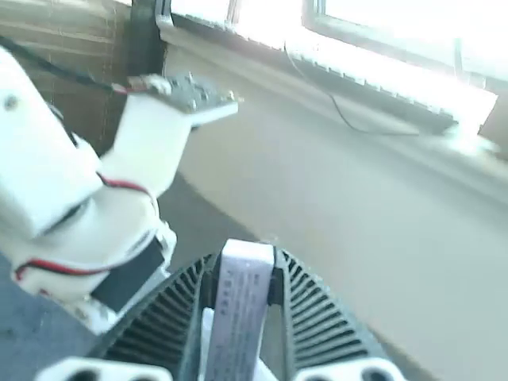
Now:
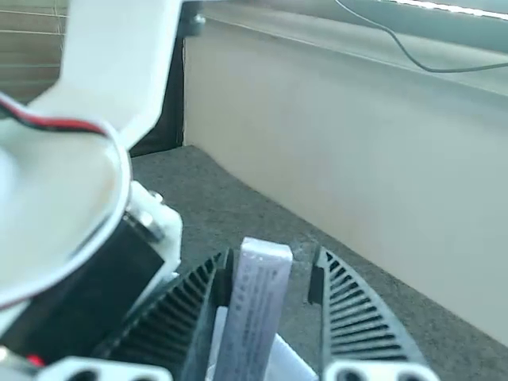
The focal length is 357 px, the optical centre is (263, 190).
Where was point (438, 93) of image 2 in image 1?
[363, 146]
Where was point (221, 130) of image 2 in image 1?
[187, 147]
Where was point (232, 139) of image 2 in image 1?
[197, 156]
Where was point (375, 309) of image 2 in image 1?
on the gripper
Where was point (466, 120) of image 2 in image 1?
[381, 169]
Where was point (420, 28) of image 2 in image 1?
[352, 96]
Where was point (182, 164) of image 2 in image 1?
hidden
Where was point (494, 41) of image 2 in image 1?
[402, 115]
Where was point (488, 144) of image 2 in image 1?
[395, 190]
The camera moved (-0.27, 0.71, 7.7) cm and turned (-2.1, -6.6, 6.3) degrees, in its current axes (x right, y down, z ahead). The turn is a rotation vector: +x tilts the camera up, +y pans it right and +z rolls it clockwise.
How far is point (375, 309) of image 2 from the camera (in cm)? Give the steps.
In image 1: it moves with the camera, so can't triangulate
Estimated depth ≈ 9.5 cm
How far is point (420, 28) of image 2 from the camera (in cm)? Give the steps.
In image 1: (352, 96)
Lens distortion: small
With the camera's turn undone = (352, 96) rotated by (2.1, 6.6, -6.3) degrees = (386, 66)
Shift in y = 66 - 28 = 38 px
Pixels from centre = 66 - 190 = -124 px
Depth = (focal length · move down - pixels from centre · move ahead) / shift = (357 · 0.71 - (-124) · 7.7) / 38 = (253.47 - (-954.8)) / 38 = 1208.27 / 38 = 31.8 cm
